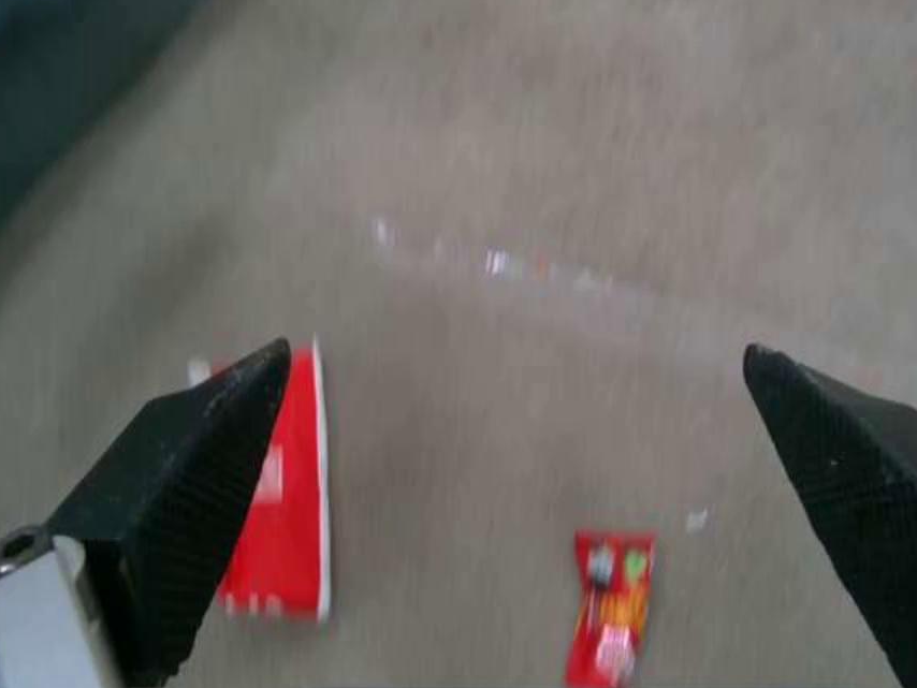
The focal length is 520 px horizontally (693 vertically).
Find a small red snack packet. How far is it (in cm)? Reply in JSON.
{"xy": [611, 625], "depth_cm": 30.8}
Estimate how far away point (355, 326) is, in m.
0.427
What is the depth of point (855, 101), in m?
0.486
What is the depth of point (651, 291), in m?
0.414
